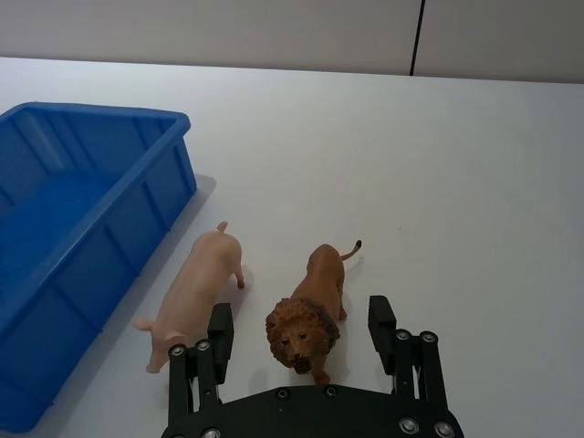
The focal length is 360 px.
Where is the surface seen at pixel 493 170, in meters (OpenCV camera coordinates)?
(0.193, -0.047, 0.340)

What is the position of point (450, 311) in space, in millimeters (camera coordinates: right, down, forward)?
(106, 61, 238)

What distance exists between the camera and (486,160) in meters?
0.352

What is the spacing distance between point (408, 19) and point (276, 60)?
0.617 ft

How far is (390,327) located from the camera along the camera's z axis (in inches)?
6.13

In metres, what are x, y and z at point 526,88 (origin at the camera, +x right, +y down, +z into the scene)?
(0.298, -0.166, 0.449)

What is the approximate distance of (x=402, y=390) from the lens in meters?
0.126

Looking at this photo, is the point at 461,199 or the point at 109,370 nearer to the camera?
the point at 109,370

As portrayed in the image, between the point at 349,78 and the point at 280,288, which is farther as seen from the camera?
the point at 349,78

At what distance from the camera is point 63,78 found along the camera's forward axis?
1.839 ft

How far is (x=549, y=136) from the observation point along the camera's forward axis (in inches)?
14.77

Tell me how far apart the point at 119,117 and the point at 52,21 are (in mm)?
415

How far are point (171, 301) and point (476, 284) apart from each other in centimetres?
20.4

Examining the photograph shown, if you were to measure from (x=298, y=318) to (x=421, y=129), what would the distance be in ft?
1.015

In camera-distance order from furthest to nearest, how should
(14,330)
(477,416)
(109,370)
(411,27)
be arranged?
(411,27)
(109,370)
(477,416)
(14,330)

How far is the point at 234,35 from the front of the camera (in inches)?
20.41

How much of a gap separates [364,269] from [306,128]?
0.684 ft

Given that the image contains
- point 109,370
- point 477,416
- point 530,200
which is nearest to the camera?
point 477,416

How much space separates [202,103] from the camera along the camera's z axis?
1.544 ft

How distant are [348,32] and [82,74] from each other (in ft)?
1.365

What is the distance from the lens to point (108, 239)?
0.228m

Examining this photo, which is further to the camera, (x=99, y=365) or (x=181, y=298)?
(x=99, y=365)

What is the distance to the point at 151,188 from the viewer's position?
0.867ft
